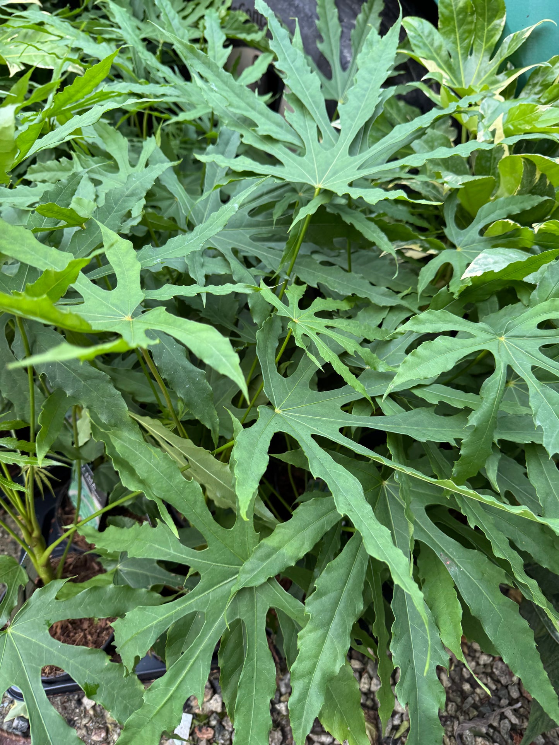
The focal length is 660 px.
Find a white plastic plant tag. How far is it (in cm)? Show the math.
Location: (86, 494)
Edges: (74, 463), (98, 526)
Span in the image = sqrt((98 - 74)^2 + (526 - 463)^2) = 67 px
Real span ≈ 7.7 cm
Distance = focal length * real span / span in the image = 660 * 7.7 / 67 = 75.9 cm
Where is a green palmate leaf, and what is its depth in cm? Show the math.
Location: (314, 118)
Edges: (168, 37), (484, 144)
Span in the image = sqrt((484 - 168)^2 + (144 - 37)^2) = 334 px
Real span ≈ 35.8 cm
Distance = focal length * real span / span in the image = 660 * 35.8 / 334 = 70.7 cm
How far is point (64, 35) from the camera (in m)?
0.833
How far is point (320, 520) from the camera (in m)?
0.597
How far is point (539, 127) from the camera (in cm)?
69.9
